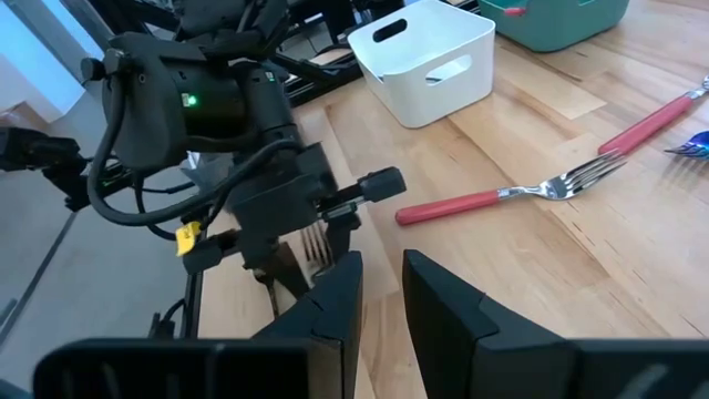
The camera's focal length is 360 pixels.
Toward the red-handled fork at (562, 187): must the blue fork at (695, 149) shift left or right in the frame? left
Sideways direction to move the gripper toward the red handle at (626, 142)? right
